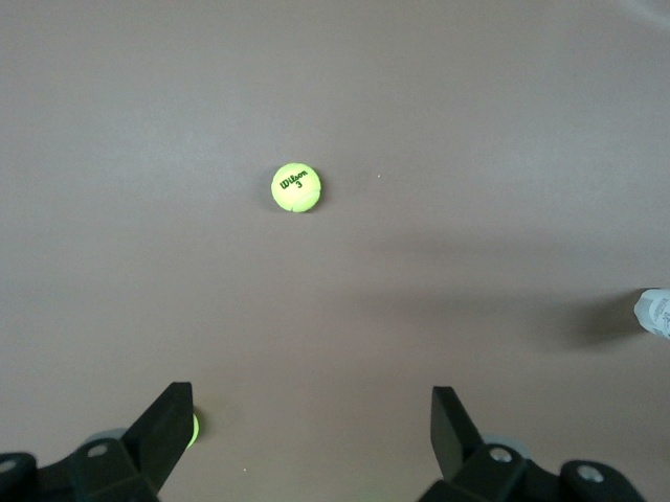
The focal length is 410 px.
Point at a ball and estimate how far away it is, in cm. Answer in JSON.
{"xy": [296, 183], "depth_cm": 54.9}
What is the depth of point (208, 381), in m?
0.656
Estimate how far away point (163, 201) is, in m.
0.609
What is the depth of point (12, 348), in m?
0.641
